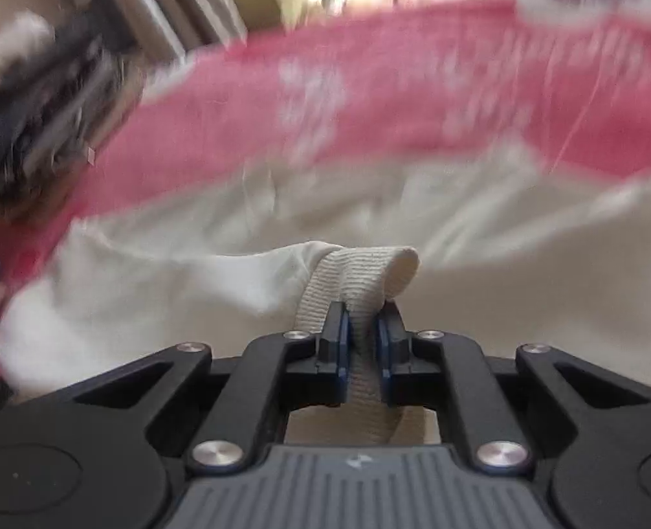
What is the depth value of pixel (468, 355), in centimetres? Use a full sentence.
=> The camera sees pixel (468, 355) at a depth of 8.9 cm.
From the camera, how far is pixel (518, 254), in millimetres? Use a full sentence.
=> The z-distance from the camera to pixel (518, 254) is 223 mm.
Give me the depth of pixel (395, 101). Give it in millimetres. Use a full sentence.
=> Pixel (395, 101) has a depth from the camera of 382 mm.
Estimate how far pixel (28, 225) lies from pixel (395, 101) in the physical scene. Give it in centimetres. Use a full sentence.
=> The estimated distance from pixel (28, 225) to pixel (395, 101) is 45.1 cm.
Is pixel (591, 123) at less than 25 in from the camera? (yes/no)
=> yes
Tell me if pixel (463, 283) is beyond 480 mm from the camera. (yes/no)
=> no
